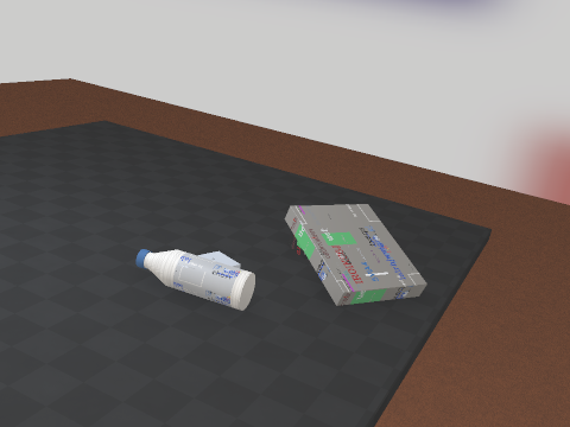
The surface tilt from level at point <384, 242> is 20°.
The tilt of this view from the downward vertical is 71°.
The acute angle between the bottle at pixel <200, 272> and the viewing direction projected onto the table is 73°.
